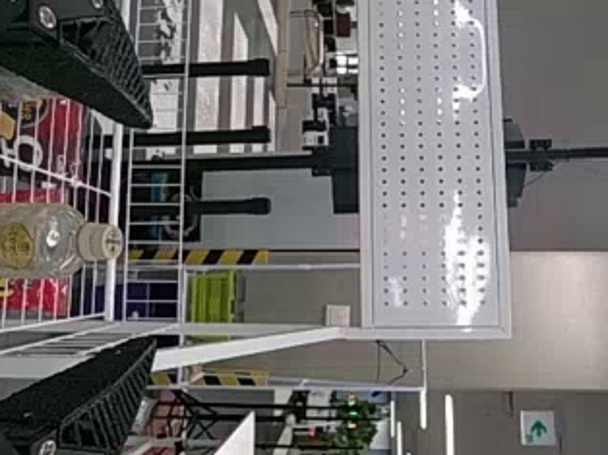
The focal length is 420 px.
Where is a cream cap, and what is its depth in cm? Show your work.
Pixel: (99, 241)
Opposite edges: (99, 223), (99, 260)
Size in pixels = 260 - 223 = 37 px
Physical size: about 3.0 cm
Distance from the camera = focal length * physical size / size in pixels = 420 * 3.0 / 37 = 34.1 cm
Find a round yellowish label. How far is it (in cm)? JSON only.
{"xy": [14, 244], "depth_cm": 31.3}
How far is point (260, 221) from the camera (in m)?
2.315
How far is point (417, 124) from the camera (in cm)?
57.1
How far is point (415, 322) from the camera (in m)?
0.542
